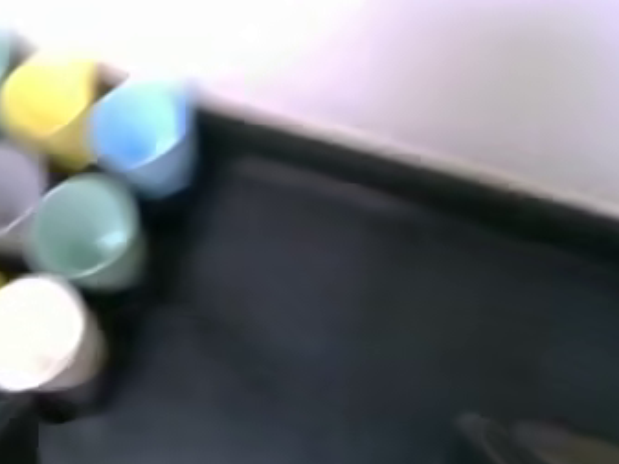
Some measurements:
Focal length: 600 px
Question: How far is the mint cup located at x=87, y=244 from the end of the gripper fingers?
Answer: 36.5 centimetres.

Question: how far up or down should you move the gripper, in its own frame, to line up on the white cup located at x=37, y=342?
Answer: Down 18.1 centimetres.

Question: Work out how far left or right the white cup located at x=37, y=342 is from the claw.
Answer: Left 14.1 centimetres.

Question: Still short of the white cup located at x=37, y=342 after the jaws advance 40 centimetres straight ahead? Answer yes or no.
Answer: No.

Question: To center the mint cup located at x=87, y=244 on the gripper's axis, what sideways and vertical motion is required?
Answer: Left 12.0 centimetres and down 14.6 centimetres.

